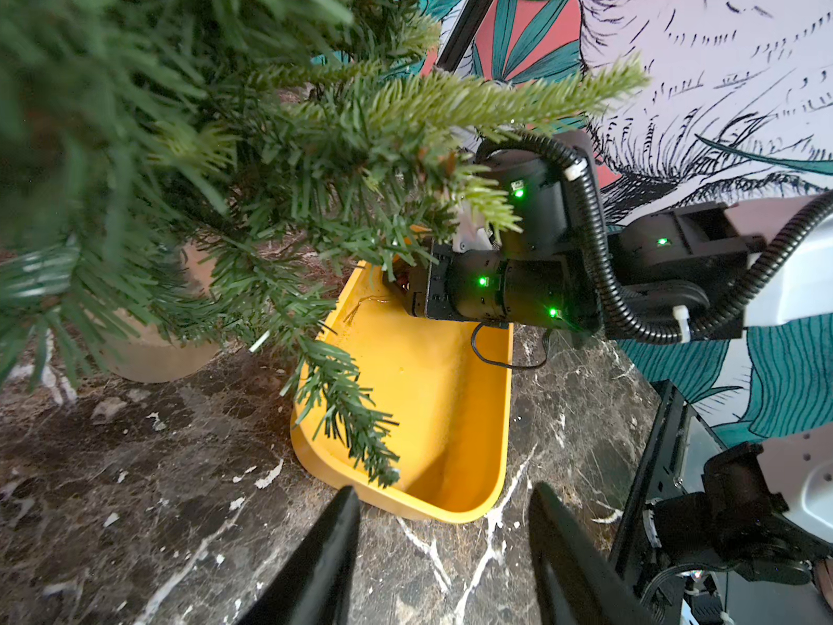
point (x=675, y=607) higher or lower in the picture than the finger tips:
lower
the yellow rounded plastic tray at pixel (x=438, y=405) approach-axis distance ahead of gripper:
200 millimetres
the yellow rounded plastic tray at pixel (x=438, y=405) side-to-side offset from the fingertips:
left by 4 millimetres
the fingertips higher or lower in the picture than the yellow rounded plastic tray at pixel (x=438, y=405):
lower
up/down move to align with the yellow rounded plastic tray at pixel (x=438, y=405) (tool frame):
down by 148 millimetres
